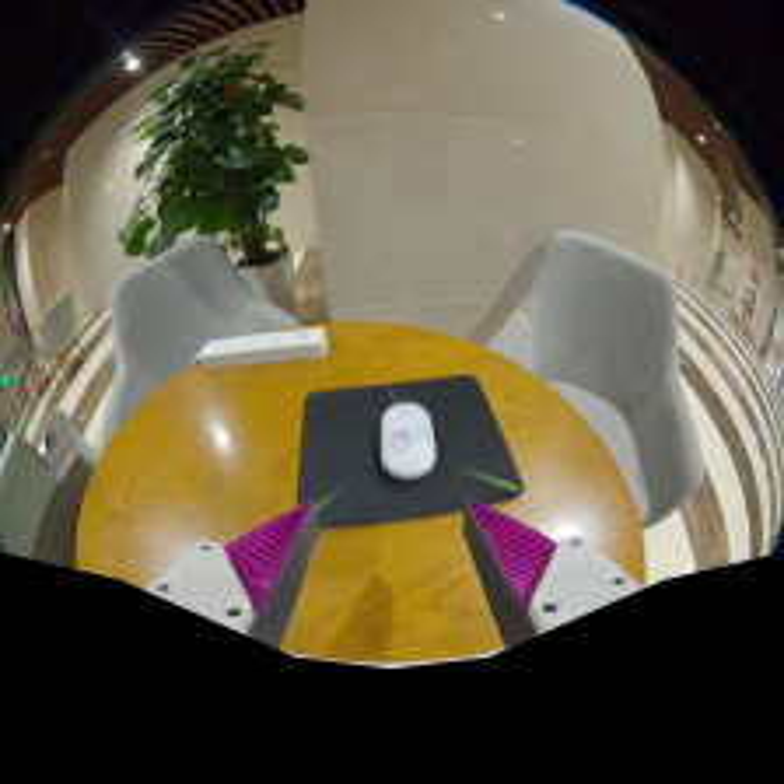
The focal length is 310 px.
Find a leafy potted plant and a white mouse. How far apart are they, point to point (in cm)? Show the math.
Leafy potted plant: at (215, 162), depth ≈ 85.2 cm
White mouse: at (407, 428), depth ≈ 34.5 cm
Difference in the image plane ≈ 129.6 cm
Depth difference = 85.2 − 34.5 = 50.7 cm
Distance = √(difference in the image plane² + depth difference²) = √(129.6² + 50.7²) = 139.2 cm
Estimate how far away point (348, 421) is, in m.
0.388
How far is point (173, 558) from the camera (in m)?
0.244
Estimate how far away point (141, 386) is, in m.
0.758
